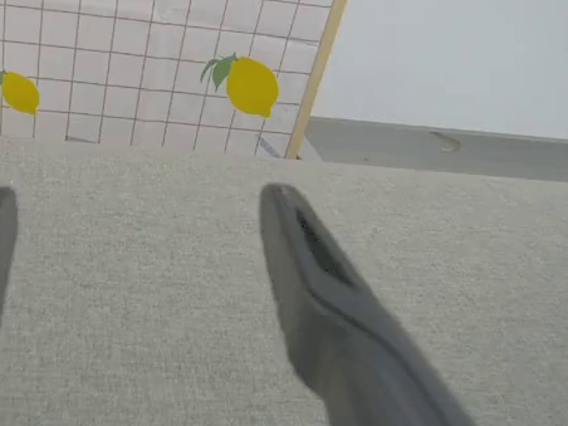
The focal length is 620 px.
- What's the range from the camera to pixel (235, 93)?
- 904 mm
- Give me the direct distance from pixel (346, 375) to pixel (535, 77).
- 1302 mm
- Which one is closer to the lens, pixel (346, 375) or pixel (442, 5), in this image?
- Pixel (346, 375)
- Checking: how far is pixel (157, 381) from my camera right now?
- 223 mm
- How far do you reckon pixel (157, 381) is from pixel (442, 5)?
- 1038 mm
- what's the real distance pixel (508, 77) to pixel (249, 9)
- 610 mm
- So how much further back is pixel (535, 77) than pixel (249, 9), then?
- 437 mm
